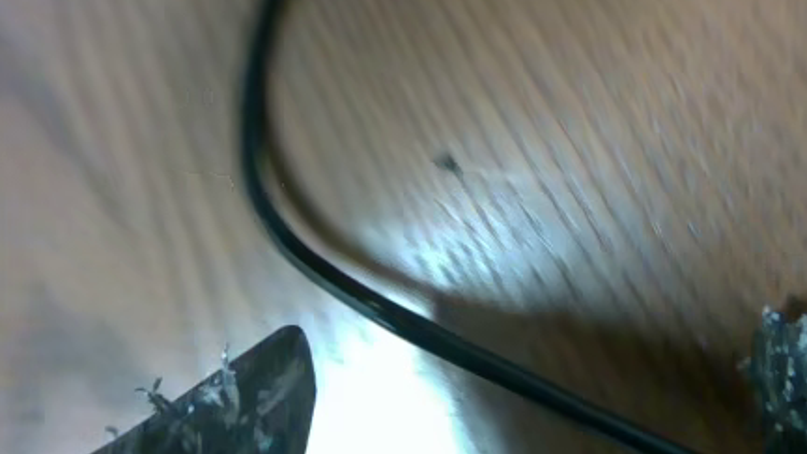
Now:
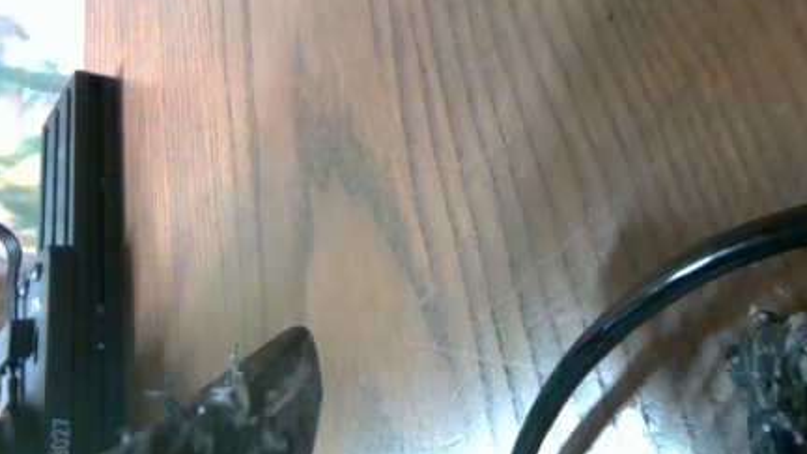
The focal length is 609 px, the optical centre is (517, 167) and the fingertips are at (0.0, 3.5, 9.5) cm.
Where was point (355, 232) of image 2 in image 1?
[7, 126]
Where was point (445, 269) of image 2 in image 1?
[113, 140]
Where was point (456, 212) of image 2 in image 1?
[124, 86]
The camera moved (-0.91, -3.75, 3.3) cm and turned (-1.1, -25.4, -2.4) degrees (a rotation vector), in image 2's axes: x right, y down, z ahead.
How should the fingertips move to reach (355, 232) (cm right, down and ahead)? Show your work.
Same point in image 1: (7, 126)
Lens distortion: small
Corrected for the turn = (7, 126) rotated by (1.1, 25.4, 2.4) degrees = (360, 112)
Disparity in y = 112 - 232 = -120 px
Pixels from centre = 112 - 167 = -55 px
Depth = (focal length * move down - pixels from centre * move ahead) / disparity = (609 * (-3.75) - (-55) * 3.3) / (-120) = (-2283.75 - (-181.5)) / (-120) = -2102.25 / (-120) = 17.5 cm
Right of the camera = (x - centre x) * depth / focal length = (355 - 517) * 17.5 / 609 = -4.7 cm
Down from the camera = (y - centre y) * depth / focal length = (232 - 167) * 17.5 / 609 = 1.9 cm
From the fingertips = (right, down, depth) - fingertips = (-4.7, 1.9, 17.5) - (0.0, 3.5, 9.5) = (-4.7, -1.6, 8.0) cm
If I closed now, would that point be between the fingertips? no
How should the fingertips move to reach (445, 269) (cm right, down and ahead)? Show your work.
Same point in image 1: (113, 140)
Lens distortion: small
Corrected for the turn = (113, 140) rotated by (1.1, 25.4, 2.4) degrees = (431, 124)
Disparity in y = 124 - 269 = -145 px
Pixels from centre = 124 - 167 = -43 px
Depth = (focal length * move down - pixels from centre * move ahead) / disparity = (609 * (-3.75) - (-43) * 3.3) / (-145) = (-2283.75 - (-141.9)) / (-145) = -2141.85 / (-145) = 14.8 cm
Right of the camera = (x - centre x) * depth / focal length = (445 - 517) * 14.8 / 609 = -1.7 cm
Down from the camera = (y - centre y) * depth / focal length = (269 - 167) * 14.8 / 609 = 2.5 cm
From the fingertips = (right, down, depth) - fingertips = (-1.7, 2.5, 14.8) - (0.0, 3.5, 9.5) = (-1.7, -1.0, 5.3) cm
If I closed now, would that point be between the fingertips? no
